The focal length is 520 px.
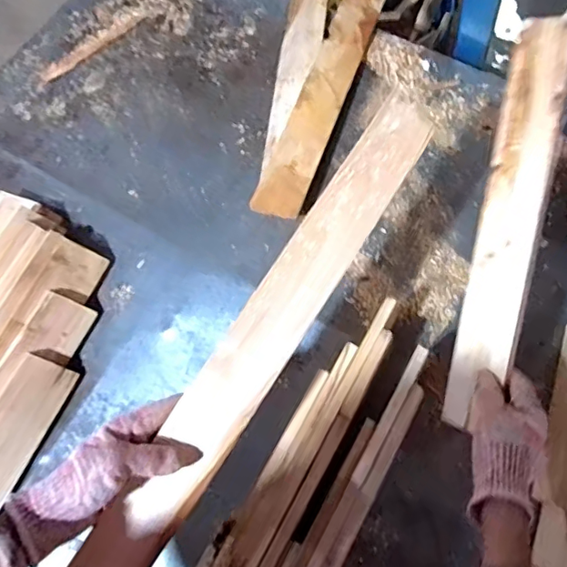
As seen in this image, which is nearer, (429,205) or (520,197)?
(520,197)

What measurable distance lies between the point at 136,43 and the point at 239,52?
0.181 m

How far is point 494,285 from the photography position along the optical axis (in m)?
0.562

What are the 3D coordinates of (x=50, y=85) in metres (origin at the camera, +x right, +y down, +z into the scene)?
(-0.376, -0.335, 0.910)

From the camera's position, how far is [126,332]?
0.765 m

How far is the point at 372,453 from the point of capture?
0.596 metres

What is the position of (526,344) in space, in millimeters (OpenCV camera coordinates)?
(318, 78, 653)

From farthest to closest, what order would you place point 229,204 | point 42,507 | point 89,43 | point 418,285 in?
point 89,43 > point 229,204 > point 418,285 > point 42,507

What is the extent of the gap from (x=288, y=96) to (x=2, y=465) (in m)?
0.606

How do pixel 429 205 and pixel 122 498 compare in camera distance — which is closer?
pixel 122 498

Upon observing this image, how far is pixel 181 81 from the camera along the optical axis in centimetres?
87.3

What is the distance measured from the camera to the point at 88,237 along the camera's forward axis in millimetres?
822

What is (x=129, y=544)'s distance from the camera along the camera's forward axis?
0.544 meters

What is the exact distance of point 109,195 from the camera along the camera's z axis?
0.833 metres

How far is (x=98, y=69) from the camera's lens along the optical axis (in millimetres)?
908

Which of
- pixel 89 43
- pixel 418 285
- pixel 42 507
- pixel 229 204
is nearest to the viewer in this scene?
pixel 42 507

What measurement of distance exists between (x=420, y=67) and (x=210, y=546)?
2.340ft

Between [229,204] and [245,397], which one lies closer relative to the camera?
[245,397]

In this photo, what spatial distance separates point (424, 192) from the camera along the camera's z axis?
74.2 cm

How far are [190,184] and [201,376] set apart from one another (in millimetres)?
357

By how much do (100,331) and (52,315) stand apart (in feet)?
0.204

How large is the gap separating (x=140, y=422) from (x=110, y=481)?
0.057 m

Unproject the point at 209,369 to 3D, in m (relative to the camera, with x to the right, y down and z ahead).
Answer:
(-0.066, 0.080, 0.550)
